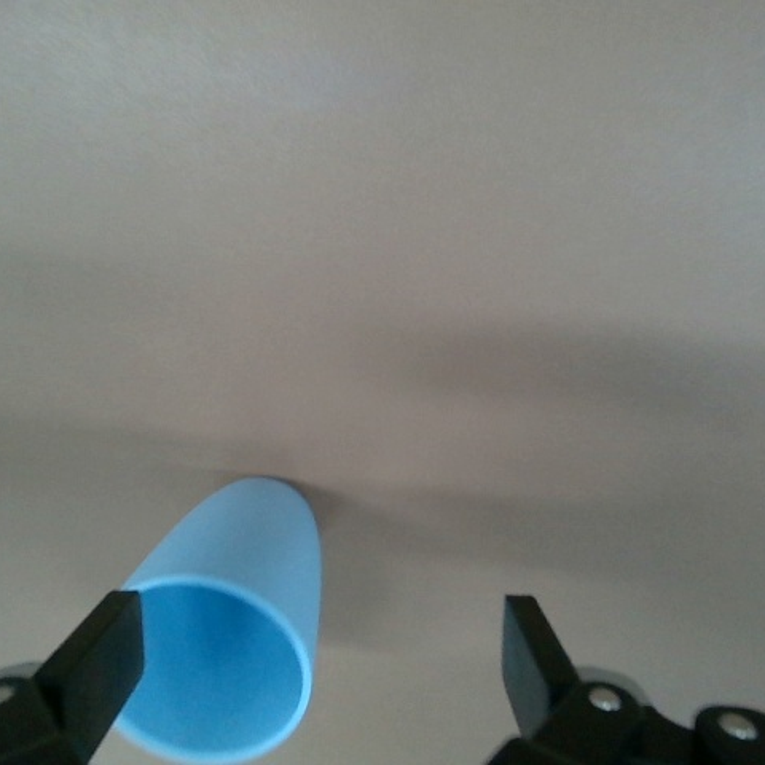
(1) The blue cup: left or right of the hand?
Solution: Left
(2) Forward gap along the tool axis between gripper tips and the blue cup?
Solution: 3.8 cm
